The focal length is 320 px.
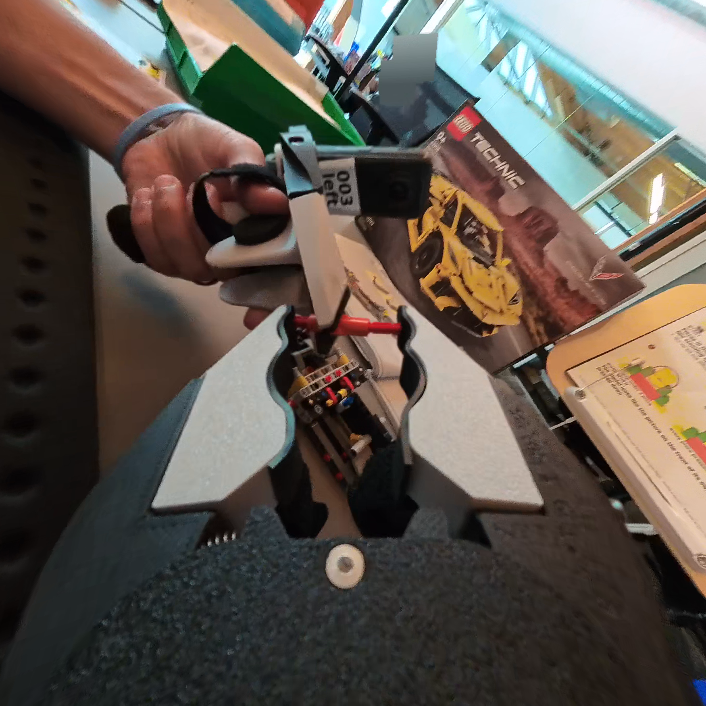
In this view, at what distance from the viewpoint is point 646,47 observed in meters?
3.10

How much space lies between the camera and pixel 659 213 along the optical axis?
3459 millimetres

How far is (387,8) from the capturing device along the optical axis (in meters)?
4.41

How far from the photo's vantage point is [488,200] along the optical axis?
0.48 meters

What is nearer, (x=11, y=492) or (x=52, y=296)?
(x=11, y=492)

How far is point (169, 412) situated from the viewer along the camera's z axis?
82mm

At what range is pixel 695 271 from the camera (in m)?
2.91

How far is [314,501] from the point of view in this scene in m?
0.22

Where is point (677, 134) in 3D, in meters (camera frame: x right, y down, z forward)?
(2.981, -1.998, 2.932)

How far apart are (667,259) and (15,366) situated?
13.704 feet

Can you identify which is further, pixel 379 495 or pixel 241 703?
pixel 379 495

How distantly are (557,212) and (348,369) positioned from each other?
0.38m

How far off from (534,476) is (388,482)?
9.9 cm

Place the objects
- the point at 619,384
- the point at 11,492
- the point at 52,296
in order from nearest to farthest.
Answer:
the point at 11,492 < the point at 52,296 < the point at 619,384

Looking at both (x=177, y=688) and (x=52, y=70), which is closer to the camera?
(x=177, y=688)

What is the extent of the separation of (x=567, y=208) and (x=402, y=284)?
0.25 m

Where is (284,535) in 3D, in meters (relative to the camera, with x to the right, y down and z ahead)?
(-0.012, 0.032, 0.058)

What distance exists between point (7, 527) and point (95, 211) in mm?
208

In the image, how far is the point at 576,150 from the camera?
11.791ft

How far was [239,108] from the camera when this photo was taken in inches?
16.19

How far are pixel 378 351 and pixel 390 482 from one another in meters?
0.22

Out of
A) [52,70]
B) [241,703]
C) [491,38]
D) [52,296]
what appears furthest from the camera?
[491,38]

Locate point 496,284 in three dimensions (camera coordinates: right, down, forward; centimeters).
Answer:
(21.4, -10.1, 48.0)
